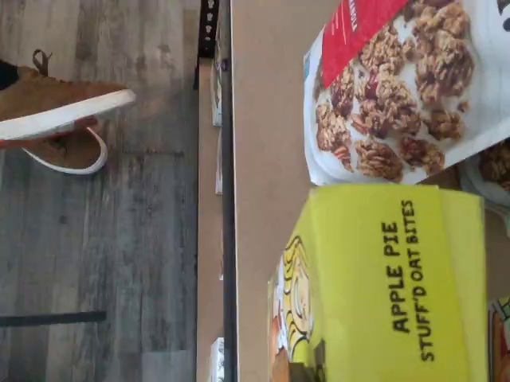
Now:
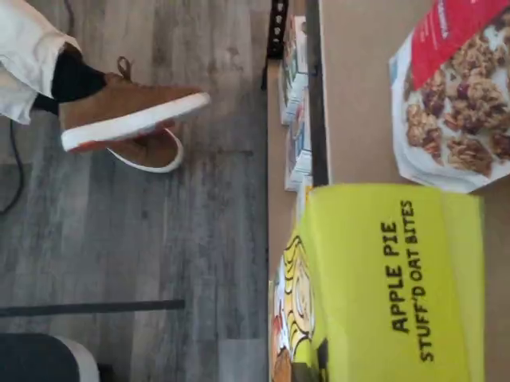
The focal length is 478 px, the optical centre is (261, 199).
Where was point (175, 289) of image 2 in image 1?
[96, 299]
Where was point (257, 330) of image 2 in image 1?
[185, 341]
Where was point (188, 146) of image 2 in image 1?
[113, 146]
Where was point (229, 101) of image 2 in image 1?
[159, 100]
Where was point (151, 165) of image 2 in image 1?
[71, 167]
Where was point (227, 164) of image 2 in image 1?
[156, 166]
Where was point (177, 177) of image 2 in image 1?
[100, 179]
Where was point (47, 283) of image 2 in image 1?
out of view
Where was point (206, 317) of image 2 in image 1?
[130, 329]
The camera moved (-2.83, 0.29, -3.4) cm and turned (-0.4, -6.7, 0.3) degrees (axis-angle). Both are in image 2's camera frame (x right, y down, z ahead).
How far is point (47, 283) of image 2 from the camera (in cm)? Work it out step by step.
In image 1: out of view, so can't triangulate
Depth by eye ≈ 101.5 cm
